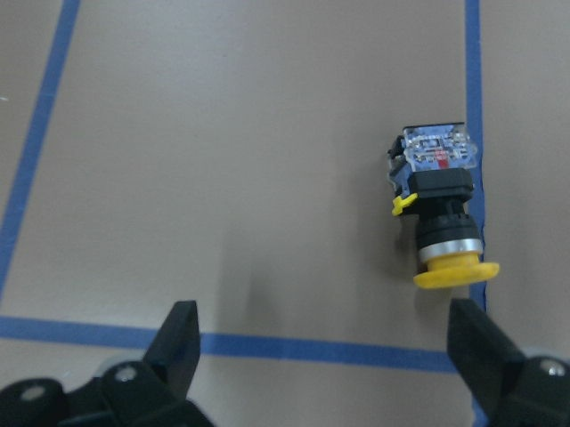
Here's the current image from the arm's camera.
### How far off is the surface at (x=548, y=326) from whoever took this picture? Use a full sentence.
The surface at (x=548, y=326) lies at roughly 20 centimetres from the camera.

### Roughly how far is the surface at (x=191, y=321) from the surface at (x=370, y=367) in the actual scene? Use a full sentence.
The estimated distance from the surface at (x=370, y=367) to the surface at (x=191, y=321) is 10 centimetres.

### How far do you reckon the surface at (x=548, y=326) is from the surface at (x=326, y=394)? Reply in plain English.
Straight-line distance, the surface at (x=548, y=326) to the surface at (x=326, y=394): 11 centimetres.

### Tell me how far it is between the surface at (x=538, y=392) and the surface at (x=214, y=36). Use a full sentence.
The vector from the surface at (x=538, y=392) to the surface at (x=214, y=36) has a length of 24 centimetres.

